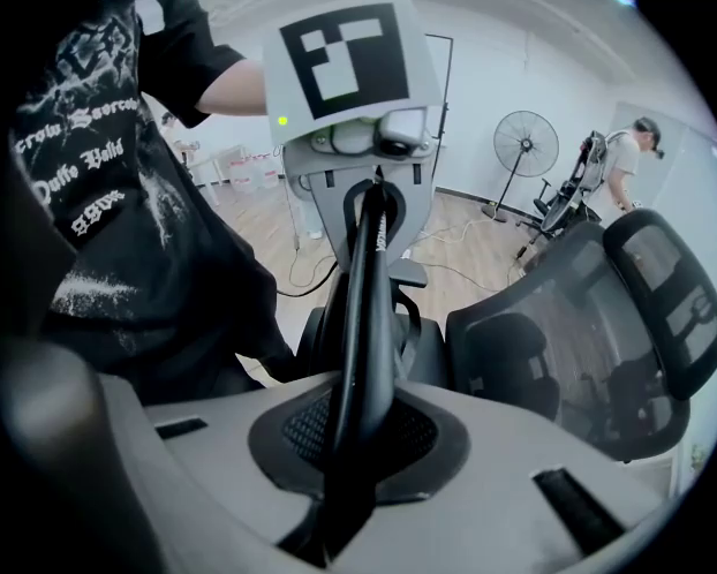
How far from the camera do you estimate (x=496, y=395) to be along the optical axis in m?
0.337

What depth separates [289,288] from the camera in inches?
49.34

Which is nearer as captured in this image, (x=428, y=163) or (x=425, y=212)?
(x=428, y=163)

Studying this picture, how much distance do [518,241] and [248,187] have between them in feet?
13.185

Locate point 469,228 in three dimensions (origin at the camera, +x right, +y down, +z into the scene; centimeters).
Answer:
(128.0, -66.9, 172.9)

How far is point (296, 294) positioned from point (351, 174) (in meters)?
1.197

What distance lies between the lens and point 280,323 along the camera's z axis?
42.73 inches

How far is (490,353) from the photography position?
1.315 ft

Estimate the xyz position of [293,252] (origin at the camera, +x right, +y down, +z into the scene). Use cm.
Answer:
(-57.9, -30.1, 147.2)

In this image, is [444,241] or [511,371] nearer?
[511,371]

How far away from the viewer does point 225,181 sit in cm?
268.0

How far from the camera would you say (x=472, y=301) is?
1153 millimetres

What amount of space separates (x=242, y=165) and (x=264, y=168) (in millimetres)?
397

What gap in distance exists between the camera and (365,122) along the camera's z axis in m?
0.082

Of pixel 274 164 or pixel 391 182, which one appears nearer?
pixel 391 182

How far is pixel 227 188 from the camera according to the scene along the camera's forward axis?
257.6cm

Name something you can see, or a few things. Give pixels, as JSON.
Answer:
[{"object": "strap", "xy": [378, 304]}]

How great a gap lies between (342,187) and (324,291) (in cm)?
115.4
